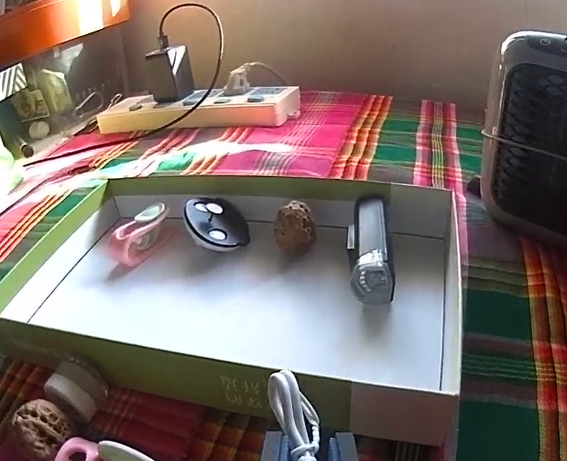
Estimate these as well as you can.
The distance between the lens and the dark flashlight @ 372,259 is 206 mm.
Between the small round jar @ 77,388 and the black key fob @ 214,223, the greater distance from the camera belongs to the black key fob.
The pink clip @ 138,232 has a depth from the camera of 263 mm.
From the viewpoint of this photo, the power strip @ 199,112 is 478 mm away.
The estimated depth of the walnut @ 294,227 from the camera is 243 mm.
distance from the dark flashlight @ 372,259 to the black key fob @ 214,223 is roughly 104 mm
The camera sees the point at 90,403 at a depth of 168 mm.
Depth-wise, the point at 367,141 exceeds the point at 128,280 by 148 mm.
